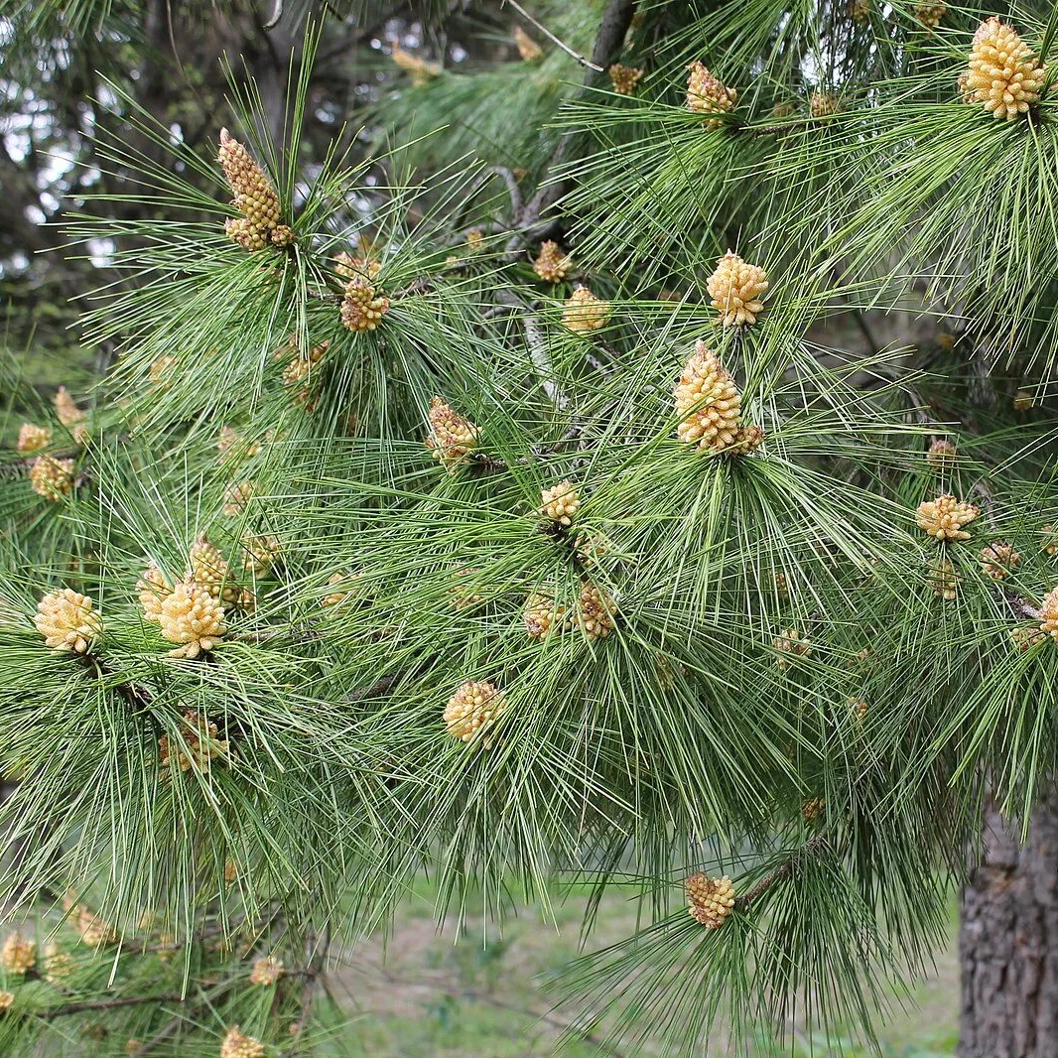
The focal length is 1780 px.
### What's the end-to-end length of the immature pine cone at (250,198)? Answer in a sentence.
That's around 0.070 meters.

### Camera distance of the immature pine cone at (250,198)? Tell me briefly.
Roughly 1.006 meters from the viewpoint.

